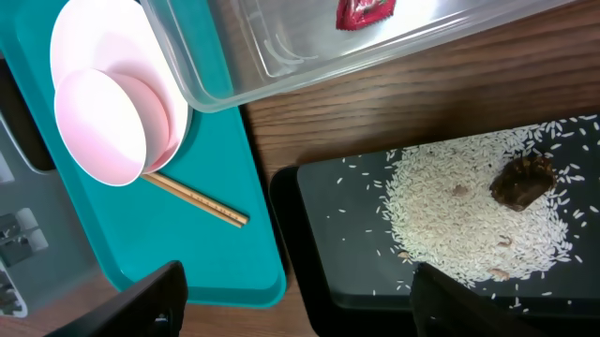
Query: Estimate the pink bowl at pixel [111, 117]'s real width, not how big it looks in the image. Measure in cm.
Result: 12.0 centimeters.
Query: Compare the depth of the pink bowl at pixel [111, 117] and the red wrapper; which is closer to the camera?
Result: The red wrapper.
